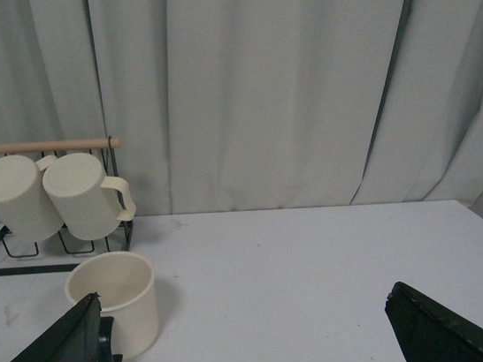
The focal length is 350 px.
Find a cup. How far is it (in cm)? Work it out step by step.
Pixel: (121, 275)
Endpoints: (90, 258), (156, 335)
Apparent span = sqrt((156 - 90)^2 + (335 - 258)^2) = 101 px
Real span ≈ 11.5 cm
Depth = focal length * real span / apparent span = 350 * 11.5 / 101 = 39.9 cm
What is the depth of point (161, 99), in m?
0.511
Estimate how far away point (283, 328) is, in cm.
42.0
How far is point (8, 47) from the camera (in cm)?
45.7
